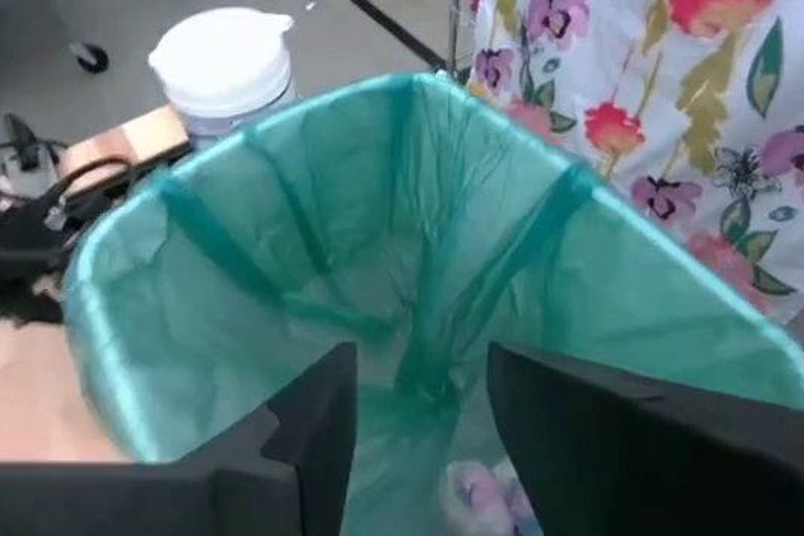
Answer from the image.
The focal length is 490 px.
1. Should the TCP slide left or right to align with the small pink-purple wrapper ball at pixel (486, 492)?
right
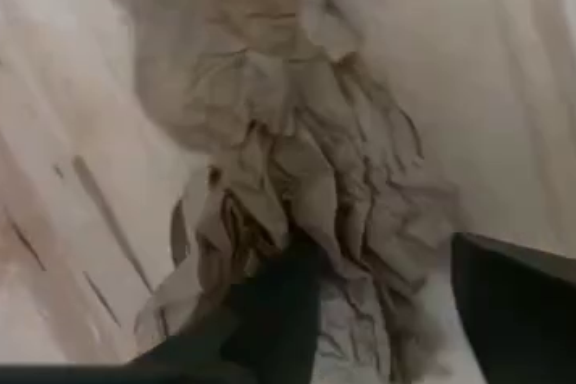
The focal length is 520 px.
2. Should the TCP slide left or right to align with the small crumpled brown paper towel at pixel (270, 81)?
left
